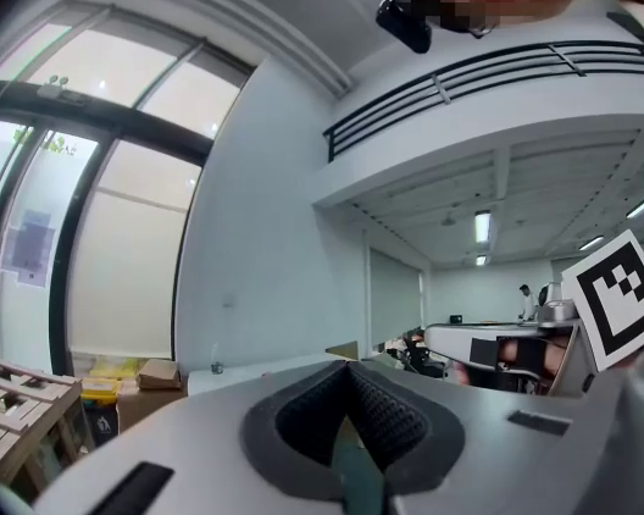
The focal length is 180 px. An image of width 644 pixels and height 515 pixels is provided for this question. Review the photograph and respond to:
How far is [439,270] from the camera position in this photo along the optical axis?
5551 millimetres

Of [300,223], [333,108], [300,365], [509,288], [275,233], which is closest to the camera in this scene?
[300,365]

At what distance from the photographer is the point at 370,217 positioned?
290.9cm

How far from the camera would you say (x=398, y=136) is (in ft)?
4.724

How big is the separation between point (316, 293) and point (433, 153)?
1745mm

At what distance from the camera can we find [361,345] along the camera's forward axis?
2452mm

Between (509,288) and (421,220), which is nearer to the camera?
(421,220)

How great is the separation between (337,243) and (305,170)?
99.0 centimetres

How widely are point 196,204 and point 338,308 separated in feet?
5.973

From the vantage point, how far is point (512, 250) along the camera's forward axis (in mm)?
3547

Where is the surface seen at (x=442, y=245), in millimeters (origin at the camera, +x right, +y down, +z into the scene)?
(2904, -324, 3934)

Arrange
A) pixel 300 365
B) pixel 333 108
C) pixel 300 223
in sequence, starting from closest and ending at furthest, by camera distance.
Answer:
pixel 300 365 < pixel 300 223 < pixel 333 108

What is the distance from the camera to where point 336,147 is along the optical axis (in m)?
2.337

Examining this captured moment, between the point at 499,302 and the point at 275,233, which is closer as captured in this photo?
the point at 275,233

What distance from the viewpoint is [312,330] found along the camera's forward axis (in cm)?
188.3

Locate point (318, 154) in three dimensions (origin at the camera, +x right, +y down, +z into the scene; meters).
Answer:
(-0.063, -1.400, 2.356)

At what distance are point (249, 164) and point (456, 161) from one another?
205.3cm

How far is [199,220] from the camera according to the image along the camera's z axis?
4.162 ft

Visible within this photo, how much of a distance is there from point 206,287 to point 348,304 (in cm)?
169.5

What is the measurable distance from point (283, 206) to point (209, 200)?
0.718 m

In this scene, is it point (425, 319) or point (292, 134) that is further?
point (425, 319)

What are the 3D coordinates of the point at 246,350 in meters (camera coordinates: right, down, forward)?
(-0.629, 0.750, 1.363)

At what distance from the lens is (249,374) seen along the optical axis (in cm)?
107.8
